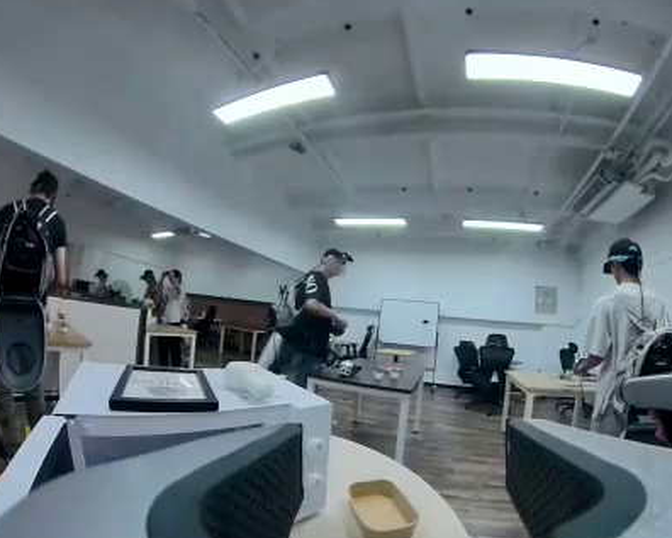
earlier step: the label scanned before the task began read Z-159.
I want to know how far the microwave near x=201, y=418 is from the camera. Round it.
I'd say 0.4 m.
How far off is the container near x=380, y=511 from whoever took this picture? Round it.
The depth is 0.4 m.
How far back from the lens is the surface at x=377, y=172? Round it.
Maybe 4.1 m.
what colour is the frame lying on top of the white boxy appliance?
black
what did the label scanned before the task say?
the scanned label read Z-159.
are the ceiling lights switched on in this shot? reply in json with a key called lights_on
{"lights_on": true}
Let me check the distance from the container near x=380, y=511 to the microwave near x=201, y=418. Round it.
Just about 0.4 m.
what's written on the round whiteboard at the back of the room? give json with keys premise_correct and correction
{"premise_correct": false, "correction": "the whiteboard is rectangular, not round"}
